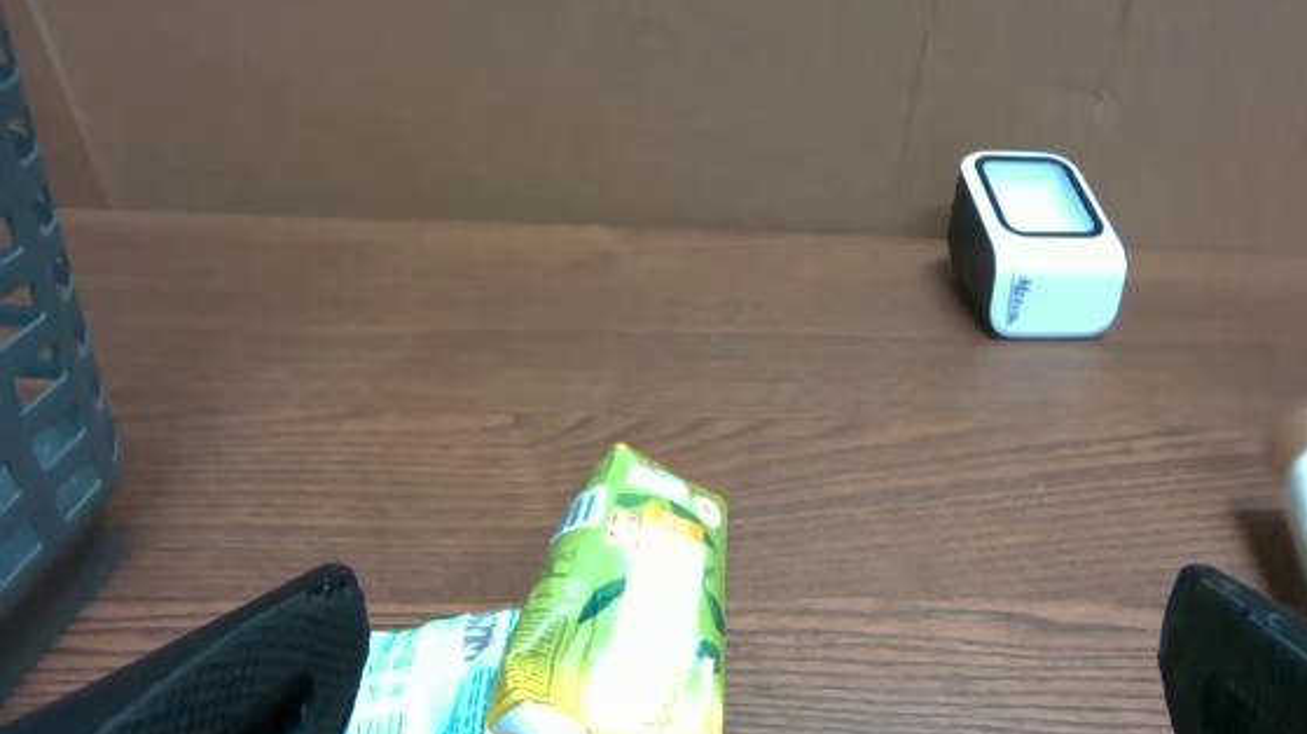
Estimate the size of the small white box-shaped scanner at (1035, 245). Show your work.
Physical size ≈ 11.2 cm
Edges: (948, 245), (1121, 245)
Size in pixels = 1121 - 948 = 173 px
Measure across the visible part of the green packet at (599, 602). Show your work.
Physical size ≈ 6.5 cm
Edges: (527, 601), (724, 604)
Size in pixels = sqrt((724 - 527)^2 + (604 - 601)^2) = 197 px
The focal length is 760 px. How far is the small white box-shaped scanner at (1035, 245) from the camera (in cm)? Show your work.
Depth = focal length * physical size / size in pixels = 760 * 11.2 / 173 = 49.2 cm
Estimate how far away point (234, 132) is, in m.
0.59
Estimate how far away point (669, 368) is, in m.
0.44
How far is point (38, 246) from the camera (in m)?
0.24
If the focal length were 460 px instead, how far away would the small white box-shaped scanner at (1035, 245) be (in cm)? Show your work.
Depth = focal length * physical size / size in pixels = 460 * 11.2 / 173 = 29.8 cm
